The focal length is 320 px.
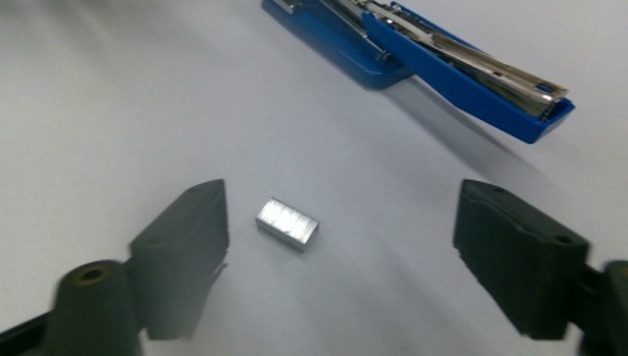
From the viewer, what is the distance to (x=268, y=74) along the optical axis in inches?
7.90

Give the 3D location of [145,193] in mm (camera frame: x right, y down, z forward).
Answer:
(-78, 8, 150)

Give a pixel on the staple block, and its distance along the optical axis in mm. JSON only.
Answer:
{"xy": [288, 223], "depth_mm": 136}

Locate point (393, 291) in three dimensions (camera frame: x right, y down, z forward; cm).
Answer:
(3.1, 4.4, 12.5)

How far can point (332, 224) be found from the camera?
142 mm

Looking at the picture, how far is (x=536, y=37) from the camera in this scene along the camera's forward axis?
0.23m

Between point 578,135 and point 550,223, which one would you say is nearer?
point 550,223

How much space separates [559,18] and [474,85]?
0.17m

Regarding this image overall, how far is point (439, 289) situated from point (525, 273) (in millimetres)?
62

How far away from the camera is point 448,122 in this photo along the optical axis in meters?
0.18

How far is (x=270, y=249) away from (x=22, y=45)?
0.23 meters

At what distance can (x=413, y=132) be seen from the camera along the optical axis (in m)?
0.17

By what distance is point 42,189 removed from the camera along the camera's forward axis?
0.15m

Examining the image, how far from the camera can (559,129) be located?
17.5 cm

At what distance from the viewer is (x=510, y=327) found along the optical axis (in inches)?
4.64

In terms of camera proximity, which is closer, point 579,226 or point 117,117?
point 579,226

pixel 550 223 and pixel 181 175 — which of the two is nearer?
pixel 550 223
